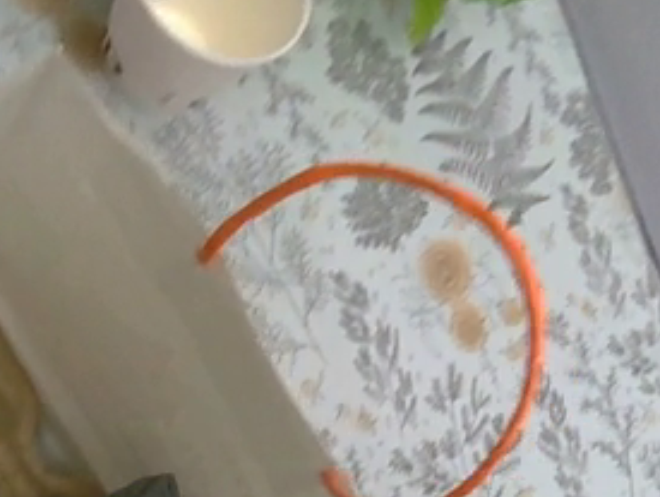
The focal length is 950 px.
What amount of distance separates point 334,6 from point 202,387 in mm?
377

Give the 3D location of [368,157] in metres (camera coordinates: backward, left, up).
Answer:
(-0.618, -0.026, 0.057)

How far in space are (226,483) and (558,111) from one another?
0.458 meters

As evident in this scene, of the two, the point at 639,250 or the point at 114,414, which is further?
the point at 639,250

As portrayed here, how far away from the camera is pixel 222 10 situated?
1.805 feet

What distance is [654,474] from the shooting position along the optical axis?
2.190ft

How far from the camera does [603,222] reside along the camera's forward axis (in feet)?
2.290

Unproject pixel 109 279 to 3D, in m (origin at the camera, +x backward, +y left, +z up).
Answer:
(-0.332, 0.074, -0.011)

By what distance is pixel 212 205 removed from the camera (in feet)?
1.853

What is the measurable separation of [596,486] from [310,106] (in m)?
0.325

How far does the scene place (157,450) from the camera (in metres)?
0.382

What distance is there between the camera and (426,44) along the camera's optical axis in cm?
65.9

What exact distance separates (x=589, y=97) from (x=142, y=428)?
18.49 inches

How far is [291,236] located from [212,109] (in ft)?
0.282

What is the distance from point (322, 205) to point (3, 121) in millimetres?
311

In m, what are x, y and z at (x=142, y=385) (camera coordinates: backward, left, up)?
(-0.359, 0.069, -0.051)

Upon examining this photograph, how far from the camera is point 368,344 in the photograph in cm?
58.9

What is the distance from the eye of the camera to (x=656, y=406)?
683mm

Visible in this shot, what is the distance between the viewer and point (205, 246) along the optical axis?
27.6cm
